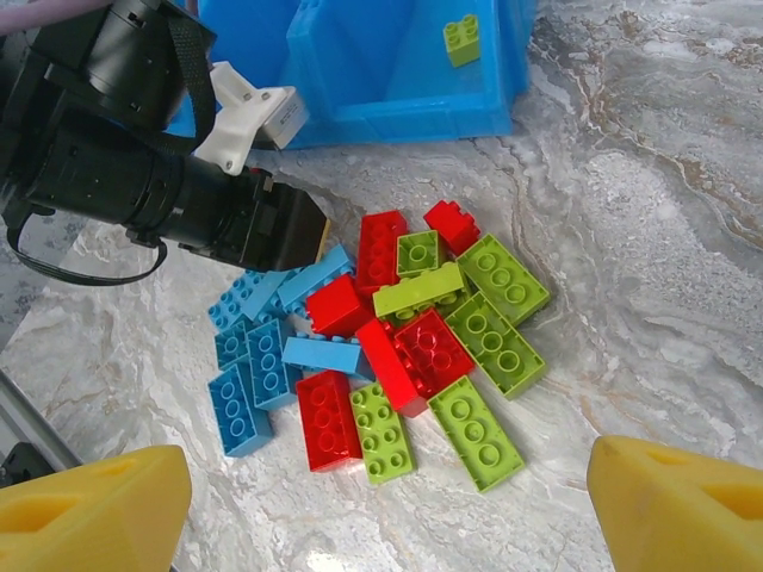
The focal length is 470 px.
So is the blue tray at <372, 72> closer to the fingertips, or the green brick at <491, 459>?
the green brick
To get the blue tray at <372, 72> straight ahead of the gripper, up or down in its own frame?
up
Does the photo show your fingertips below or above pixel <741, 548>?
above
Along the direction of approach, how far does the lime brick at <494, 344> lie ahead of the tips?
18 centimetres
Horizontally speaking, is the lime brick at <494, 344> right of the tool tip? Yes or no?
yes
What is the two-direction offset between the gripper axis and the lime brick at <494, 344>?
right: 7 centimetres and down: 9 centimetres
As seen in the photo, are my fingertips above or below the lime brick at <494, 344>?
below
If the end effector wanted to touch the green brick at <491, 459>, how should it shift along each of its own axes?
right: 6 centimetres, down: 14 centimetres and forward: 14 centimetres
